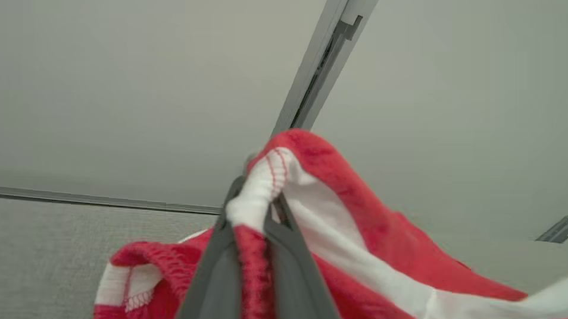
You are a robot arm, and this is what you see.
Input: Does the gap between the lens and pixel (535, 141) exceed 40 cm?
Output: yep
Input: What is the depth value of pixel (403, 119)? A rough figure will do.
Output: 58 cm
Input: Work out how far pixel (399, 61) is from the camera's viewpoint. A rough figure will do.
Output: 50 cm
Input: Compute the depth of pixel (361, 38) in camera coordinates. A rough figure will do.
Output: 46 cm
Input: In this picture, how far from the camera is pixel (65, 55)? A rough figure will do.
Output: 37 cm
